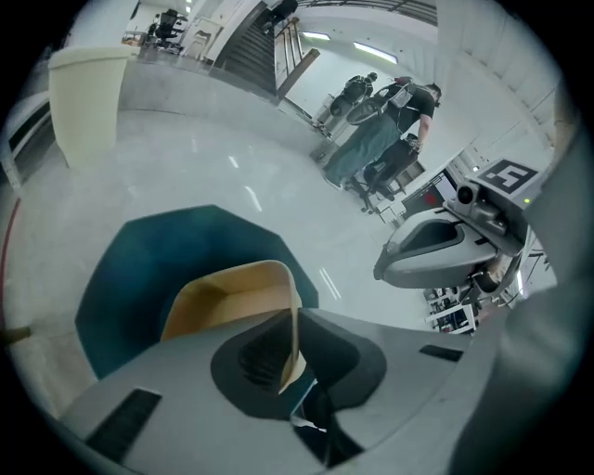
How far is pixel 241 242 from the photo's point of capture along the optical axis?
17.4 cm

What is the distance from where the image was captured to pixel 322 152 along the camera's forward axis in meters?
1.712

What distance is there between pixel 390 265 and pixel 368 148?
1571 mm

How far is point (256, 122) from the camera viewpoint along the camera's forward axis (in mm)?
985

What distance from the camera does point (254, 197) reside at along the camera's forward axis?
0.645m

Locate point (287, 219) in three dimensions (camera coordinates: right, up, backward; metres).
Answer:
(-0.053, 0.083, -0.718)

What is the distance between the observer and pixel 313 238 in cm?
77.5

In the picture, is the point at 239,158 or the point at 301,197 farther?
the point at 301,197

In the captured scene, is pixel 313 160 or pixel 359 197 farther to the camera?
pixel 359 197

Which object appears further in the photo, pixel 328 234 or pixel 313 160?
pixel 313 160

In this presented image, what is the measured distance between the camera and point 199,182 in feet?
1.563

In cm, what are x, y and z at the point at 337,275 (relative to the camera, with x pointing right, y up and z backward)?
(22.1, -22.0, -73.8)

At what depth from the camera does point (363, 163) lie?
4.444 feet

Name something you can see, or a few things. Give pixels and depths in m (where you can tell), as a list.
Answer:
- dark teal trash bin (140, 268)
- pale glossy floor (278, 168): 0.967 m
- cream cylinder (89, 102)
- tan container (232, 291)

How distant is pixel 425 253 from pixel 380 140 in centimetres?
157.9

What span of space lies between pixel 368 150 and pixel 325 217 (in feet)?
3.065

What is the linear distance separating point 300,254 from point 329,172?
1283 mm

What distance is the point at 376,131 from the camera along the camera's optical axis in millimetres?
1058
